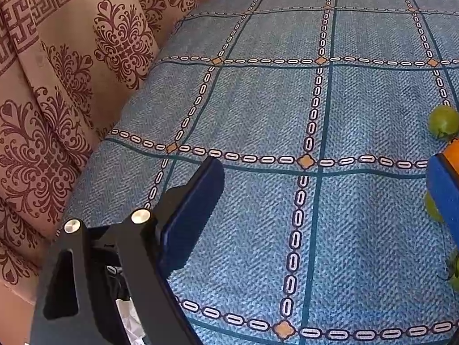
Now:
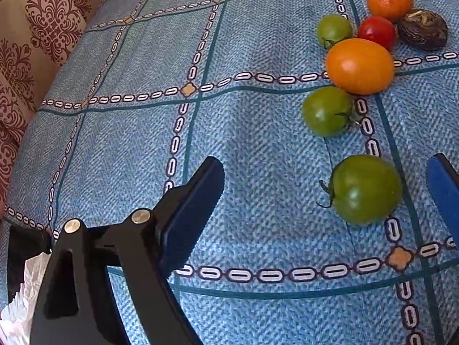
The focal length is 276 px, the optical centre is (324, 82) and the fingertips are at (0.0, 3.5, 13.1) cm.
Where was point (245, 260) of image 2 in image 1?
[371, 322]
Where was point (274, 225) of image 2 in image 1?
[397, 294]
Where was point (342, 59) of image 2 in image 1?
out of view
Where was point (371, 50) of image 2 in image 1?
out of view
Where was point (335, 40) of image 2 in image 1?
[448, 132]
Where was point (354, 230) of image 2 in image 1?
[458, 296]
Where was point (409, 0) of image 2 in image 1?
out of view
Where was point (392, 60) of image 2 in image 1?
out of view
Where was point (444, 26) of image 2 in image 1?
out of view
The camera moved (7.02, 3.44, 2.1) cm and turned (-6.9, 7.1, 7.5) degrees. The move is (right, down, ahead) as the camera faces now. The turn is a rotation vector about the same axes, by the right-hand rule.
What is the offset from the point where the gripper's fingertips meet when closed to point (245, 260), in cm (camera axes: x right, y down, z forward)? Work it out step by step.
In image 1: (371, 322)
Lens distortion: too large to triangulate
Depth ≈ 11.5 cm
Right of the camera ≈ -4.0 cm
Down from the camera ≈ 9.1 cm
From the fingertips = (right, down, depth) - fingertips = (-4.0, 9.1, 11.5) - (0.0, 3.5, 13.1) = (-4.0, 5.6, -1.6) cm
If I closed now, would that point be between the fingertips? no
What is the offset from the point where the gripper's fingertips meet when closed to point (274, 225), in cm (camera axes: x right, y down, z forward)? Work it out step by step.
In image 1: (397, 294)
Lens distortion: too large to triangulate
Depth ≈ 12.8 cm
Right of the camera ≈ -2.6 cm
Down from the camera ≈ 7.4 cm
From the fingertips = (right, down, depth) - fingertips = (-2.6, 7.4, 12.8) - (0.0, 3.5, 13.1) = (-2.6, 3.9, -0.3) cm
If I closed now, would that point be between the fingertips? no
